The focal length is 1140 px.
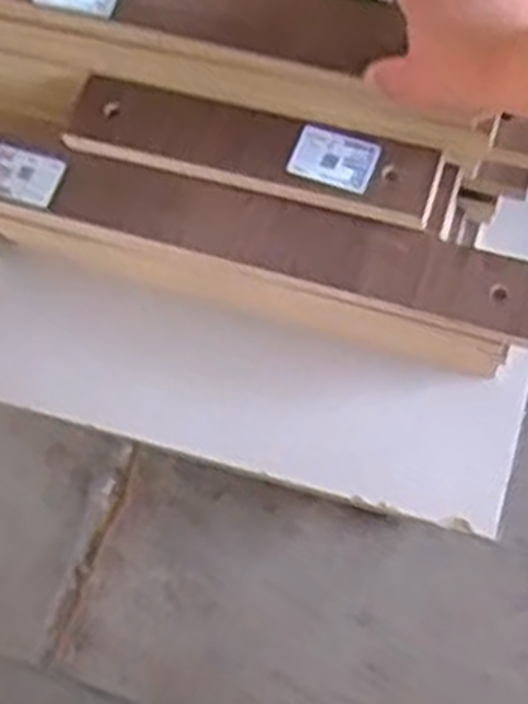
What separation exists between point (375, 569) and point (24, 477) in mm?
456

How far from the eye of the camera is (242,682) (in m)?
1.418

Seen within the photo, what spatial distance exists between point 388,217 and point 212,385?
0.198m

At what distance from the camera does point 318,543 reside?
1.451 m

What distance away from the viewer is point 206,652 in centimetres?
143.4

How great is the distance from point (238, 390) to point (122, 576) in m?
0.641

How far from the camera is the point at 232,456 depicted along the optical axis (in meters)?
0.880

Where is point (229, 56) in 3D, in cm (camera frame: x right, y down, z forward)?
(-2.4, -20.2, 76.3)

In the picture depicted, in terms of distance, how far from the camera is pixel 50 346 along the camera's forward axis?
917 mm

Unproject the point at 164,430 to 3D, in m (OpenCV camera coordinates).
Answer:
(-0.075, 0.059, 0.887)

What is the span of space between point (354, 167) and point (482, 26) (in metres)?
0.233

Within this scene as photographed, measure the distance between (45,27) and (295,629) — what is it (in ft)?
2.856

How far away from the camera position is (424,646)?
1.404 m

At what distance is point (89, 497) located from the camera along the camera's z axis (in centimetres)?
148.7

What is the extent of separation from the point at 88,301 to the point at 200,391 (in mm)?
124

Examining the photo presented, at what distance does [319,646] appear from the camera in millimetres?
1427

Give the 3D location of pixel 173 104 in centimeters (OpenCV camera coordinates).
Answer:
(-6.7, -18.4, 83.3)

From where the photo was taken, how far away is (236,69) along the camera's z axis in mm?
776
